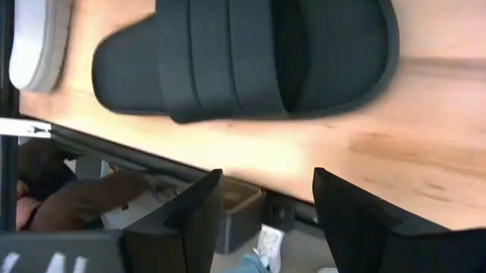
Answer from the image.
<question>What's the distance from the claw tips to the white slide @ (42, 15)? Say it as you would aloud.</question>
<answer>Thirteen inches</answer>
